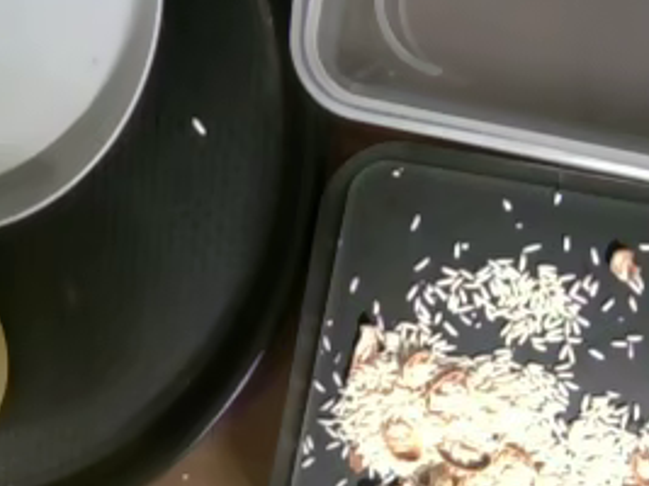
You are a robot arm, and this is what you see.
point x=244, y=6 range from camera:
288mm
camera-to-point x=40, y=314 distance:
311mm
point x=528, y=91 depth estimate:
292mm
